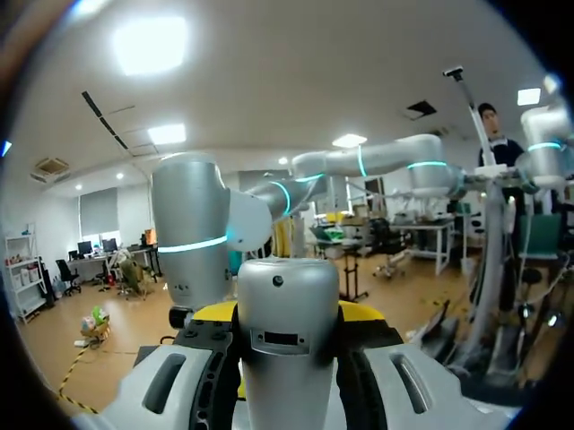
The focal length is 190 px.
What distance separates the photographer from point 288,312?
0.07 metres

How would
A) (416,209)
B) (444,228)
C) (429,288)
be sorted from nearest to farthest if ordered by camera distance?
(429,288)
(444,228)
(416,209)

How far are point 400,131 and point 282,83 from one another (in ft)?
9.17

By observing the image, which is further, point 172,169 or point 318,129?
point 318,129

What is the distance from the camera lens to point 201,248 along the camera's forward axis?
0.641ft

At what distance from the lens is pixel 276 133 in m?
3.21

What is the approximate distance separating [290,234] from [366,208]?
97.46 inches

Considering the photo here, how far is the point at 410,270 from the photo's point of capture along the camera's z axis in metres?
2.56

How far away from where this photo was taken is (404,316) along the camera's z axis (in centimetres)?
147.0

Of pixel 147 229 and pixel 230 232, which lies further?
pixel 147 229

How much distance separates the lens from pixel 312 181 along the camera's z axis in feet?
1.93

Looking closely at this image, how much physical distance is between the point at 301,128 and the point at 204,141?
1791mm

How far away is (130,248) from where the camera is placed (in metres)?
3.31

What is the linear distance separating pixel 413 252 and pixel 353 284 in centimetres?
148.8

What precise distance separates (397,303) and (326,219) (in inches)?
132.43

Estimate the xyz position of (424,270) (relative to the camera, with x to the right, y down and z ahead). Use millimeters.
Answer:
(2087, 773, 2380)

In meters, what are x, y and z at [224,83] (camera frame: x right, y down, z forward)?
(-0.738, -1.527, 1.594)

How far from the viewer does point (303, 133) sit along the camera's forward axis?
338.2cm

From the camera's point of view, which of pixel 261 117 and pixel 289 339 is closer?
pixel 289 339

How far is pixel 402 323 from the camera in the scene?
136.9cm

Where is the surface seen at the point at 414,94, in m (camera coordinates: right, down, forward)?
(1.740, -1.802, 1.802)

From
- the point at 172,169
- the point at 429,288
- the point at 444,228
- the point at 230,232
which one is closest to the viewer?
the point at 172,169

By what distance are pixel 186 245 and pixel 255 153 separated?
162.10 inches
